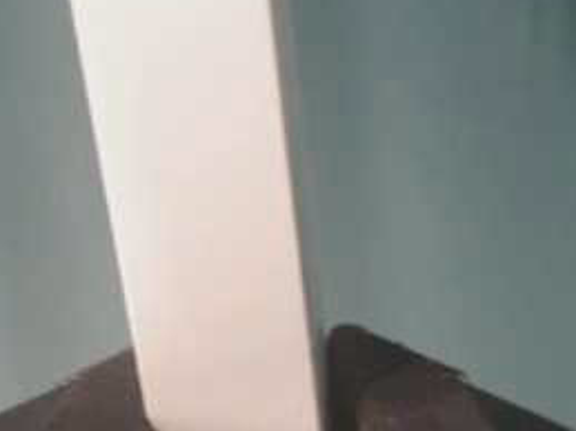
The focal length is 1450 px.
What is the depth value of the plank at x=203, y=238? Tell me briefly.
Maybe 117 mm.
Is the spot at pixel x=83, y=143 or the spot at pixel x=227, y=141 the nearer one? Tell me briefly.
The spot at pixel x=227, y=141.
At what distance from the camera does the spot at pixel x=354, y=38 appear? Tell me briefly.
Estimated at 333 mm.
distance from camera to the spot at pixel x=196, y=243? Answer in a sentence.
I'd estimate 117 mm.
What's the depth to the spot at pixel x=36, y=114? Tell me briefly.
345 mm, roughly.
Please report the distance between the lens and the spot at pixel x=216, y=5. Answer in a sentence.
Its depth is about 110 mm.
